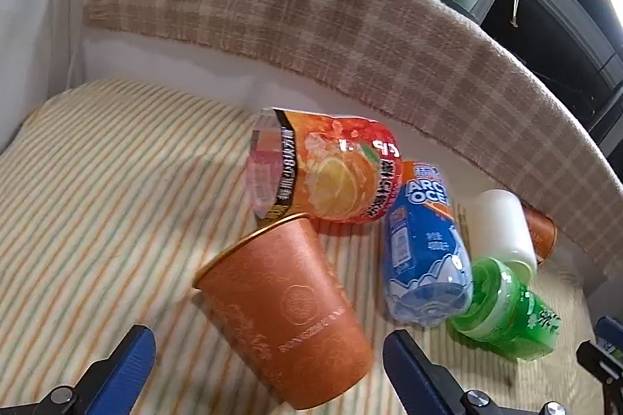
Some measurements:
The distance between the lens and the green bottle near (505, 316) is 178 millimeters.
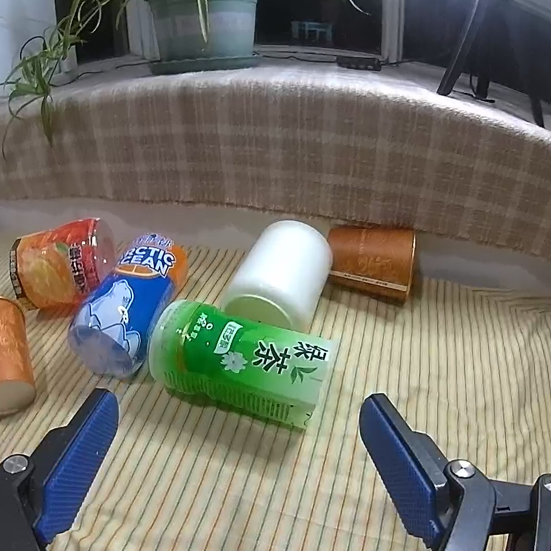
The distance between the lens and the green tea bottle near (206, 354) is 219 millimeters.
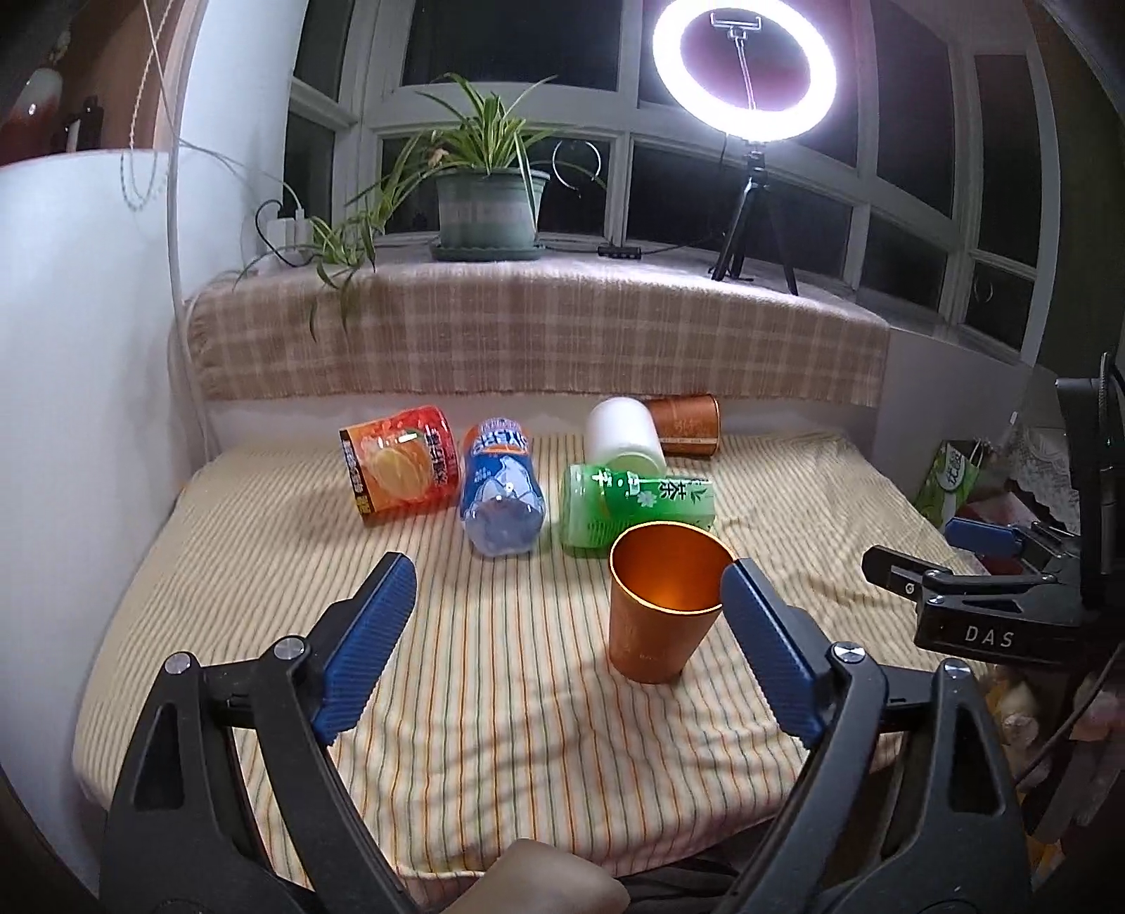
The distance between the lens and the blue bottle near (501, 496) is 301 millimeters.
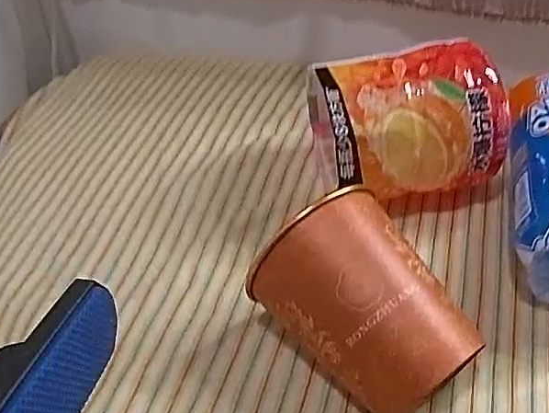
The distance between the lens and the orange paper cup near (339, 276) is 207 millimeters.
